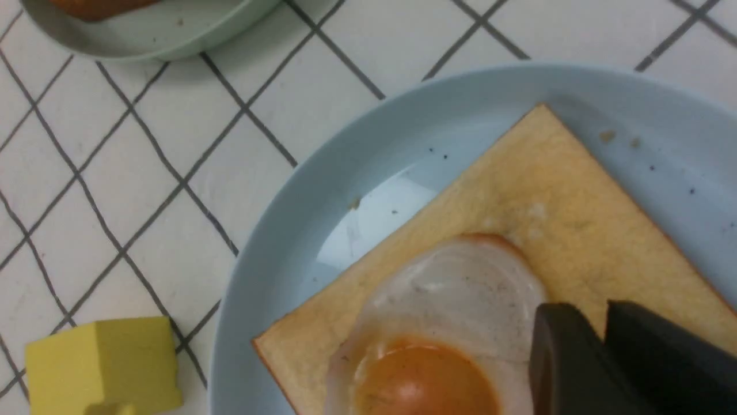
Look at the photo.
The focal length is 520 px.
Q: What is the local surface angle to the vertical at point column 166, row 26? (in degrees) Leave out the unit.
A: 89
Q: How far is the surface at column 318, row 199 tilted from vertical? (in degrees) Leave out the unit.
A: 45
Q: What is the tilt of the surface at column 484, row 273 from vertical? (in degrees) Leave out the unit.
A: 84
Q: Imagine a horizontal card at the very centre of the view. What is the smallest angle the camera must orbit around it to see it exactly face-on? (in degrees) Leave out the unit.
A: 24
